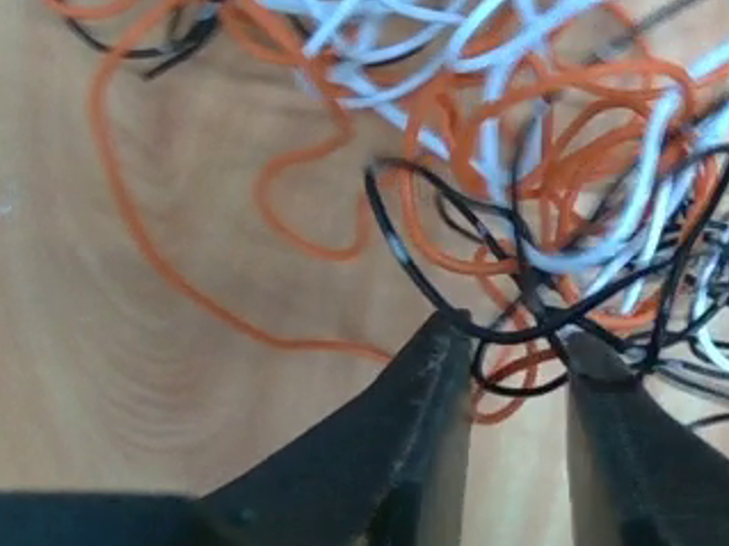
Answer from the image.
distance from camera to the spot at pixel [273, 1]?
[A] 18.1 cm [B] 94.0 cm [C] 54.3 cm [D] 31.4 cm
A
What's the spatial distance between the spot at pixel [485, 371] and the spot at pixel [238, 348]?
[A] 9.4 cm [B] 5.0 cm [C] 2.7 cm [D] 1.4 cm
B
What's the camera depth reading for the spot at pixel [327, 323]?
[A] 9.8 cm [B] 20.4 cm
B
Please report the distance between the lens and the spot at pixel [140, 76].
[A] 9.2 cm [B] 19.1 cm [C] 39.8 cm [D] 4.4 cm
B
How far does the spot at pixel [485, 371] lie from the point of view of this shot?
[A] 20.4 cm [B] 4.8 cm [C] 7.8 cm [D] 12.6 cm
A
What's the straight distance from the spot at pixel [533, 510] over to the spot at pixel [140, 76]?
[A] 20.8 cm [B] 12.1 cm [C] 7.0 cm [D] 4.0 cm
B
